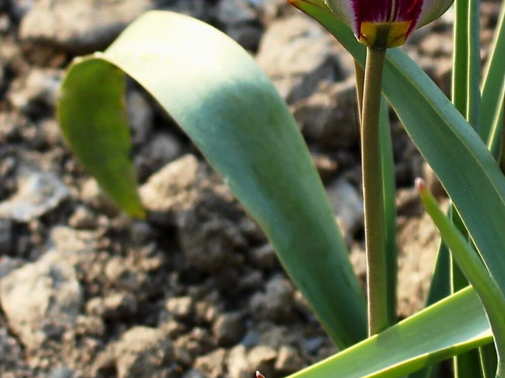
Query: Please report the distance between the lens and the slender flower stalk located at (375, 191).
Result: Maybe 12.3 in.
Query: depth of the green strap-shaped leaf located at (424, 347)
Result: Depth: 12.3 in.
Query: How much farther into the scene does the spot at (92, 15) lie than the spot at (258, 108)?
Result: Roughly 5.1 in farther from the camera.
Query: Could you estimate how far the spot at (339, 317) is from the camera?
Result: It's roughly 14.1 in from the lens.
